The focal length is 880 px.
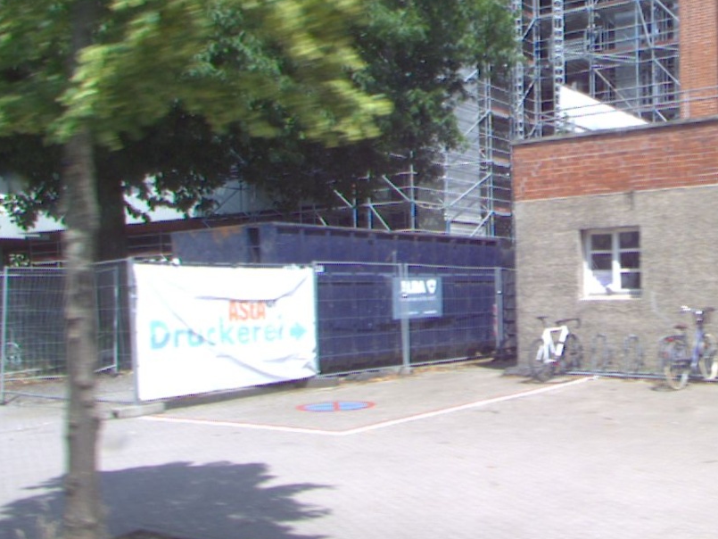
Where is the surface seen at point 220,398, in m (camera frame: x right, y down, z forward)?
(-2.00, 1.87, 13.83)

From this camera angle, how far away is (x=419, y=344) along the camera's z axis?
17835mm

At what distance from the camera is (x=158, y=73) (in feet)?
16.2

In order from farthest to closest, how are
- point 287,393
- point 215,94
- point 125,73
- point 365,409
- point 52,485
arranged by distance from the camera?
point 287,393 → point 365,409 → point 52,485 → point 215,94 → point 125,73

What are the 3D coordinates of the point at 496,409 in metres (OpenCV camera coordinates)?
(1.74, 1.71, 11.03)

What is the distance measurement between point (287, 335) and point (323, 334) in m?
1.32

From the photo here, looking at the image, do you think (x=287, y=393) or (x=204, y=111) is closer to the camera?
(x=204, y=111)

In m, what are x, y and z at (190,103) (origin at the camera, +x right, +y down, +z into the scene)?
(-0.85, -0.83, 4.97)

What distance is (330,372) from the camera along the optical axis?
55.8 feet

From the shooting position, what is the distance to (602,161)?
1463 centimetres

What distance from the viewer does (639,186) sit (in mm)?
14139

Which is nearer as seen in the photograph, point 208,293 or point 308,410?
point 308,410

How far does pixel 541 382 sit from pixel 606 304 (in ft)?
6.41

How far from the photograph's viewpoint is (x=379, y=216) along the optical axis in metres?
33.3

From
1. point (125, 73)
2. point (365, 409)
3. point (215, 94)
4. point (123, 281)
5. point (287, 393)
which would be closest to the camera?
point (125, 73)

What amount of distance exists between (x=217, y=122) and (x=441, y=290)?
534 inches

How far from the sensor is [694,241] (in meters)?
13.5

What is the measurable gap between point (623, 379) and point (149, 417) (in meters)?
6.99

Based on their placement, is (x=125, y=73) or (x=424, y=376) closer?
(x=125, y=73)

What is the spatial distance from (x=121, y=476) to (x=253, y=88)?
4.25 m

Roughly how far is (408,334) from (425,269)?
6.45ft

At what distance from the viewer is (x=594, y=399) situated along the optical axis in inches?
455

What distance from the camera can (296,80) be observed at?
15.2ft
